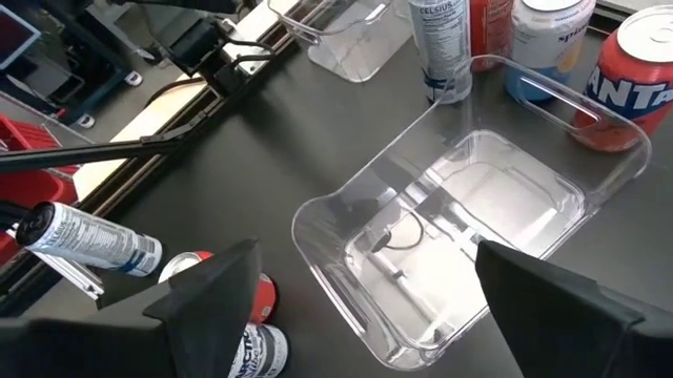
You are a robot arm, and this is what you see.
(1) To move the silver-white can at (59, 231) toward the middle of the image, do I slide it left or right?
Solution: right
(2) Suppose a detector swapped the horizontal pixel positions of the silver-white can at (59, 231) and the red can at (629, 85), with x growing rightward. Would the x-value it gives the silver-white can at (59, 231) be too small or too large?
Solution: too large
